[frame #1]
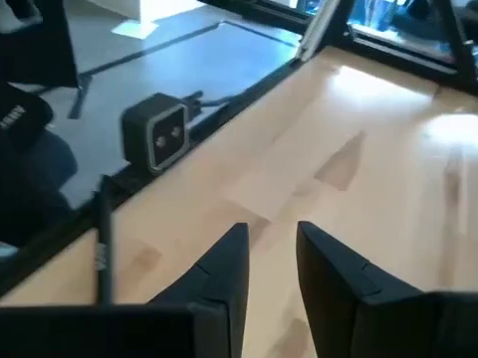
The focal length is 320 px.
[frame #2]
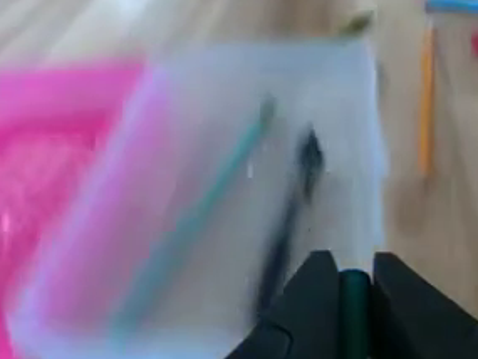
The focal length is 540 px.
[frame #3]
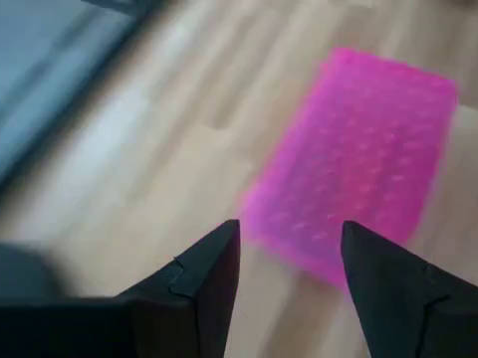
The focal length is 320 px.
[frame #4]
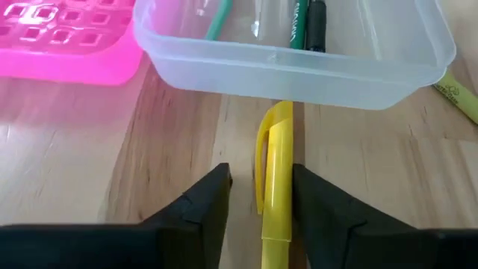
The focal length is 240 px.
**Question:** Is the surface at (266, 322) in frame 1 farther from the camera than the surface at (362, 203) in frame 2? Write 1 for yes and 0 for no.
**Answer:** 0

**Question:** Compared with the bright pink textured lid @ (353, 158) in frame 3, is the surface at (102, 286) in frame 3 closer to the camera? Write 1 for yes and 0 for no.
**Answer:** 0

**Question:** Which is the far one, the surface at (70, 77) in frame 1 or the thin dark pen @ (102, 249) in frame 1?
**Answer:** surface at (70, 77) in frame 1

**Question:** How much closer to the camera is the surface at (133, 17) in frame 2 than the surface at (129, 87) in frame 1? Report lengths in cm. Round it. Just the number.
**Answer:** 125

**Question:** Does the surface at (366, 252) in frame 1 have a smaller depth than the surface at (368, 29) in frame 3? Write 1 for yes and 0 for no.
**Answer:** 1

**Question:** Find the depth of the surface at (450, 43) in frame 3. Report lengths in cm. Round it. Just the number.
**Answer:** 37

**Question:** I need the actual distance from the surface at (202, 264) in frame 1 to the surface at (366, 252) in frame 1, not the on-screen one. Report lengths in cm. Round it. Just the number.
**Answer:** 19

